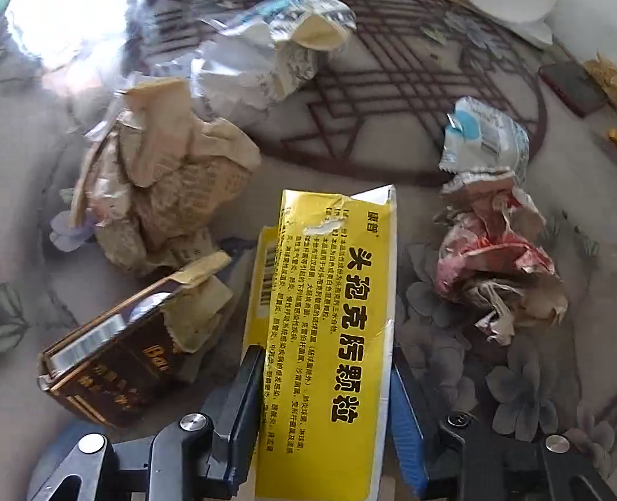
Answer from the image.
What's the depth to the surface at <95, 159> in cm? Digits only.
11.9
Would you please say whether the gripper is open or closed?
Open, around a box
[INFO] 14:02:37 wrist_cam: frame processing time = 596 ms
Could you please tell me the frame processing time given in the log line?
The log line gives a frame processing time of 596 ms.
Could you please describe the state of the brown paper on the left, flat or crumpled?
The brown paper on the left is crumpled.
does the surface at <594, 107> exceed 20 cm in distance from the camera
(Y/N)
Y
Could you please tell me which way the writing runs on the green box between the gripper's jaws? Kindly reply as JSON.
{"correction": "The box between the jaws is yellow, not green.", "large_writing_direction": "top to bottom"}
